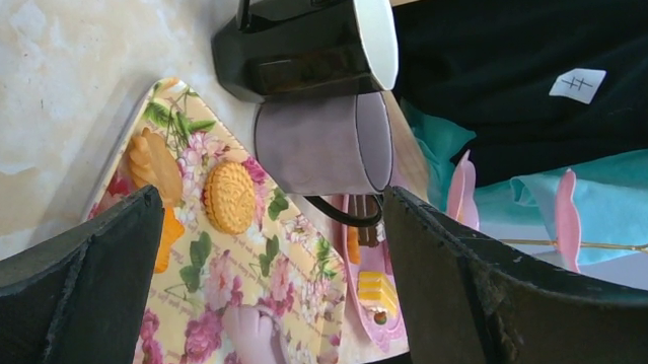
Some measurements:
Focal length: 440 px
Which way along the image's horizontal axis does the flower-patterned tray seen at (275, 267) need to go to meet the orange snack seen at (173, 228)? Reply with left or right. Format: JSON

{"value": "left"}

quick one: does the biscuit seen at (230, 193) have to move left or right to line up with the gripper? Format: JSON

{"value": "right"}

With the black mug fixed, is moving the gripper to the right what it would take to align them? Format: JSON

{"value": true}

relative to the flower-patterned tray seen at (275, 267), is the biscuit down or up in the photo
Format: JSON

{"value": "up"}

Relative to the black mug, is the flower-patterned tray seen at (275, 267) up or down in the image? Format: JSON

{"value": "down"}

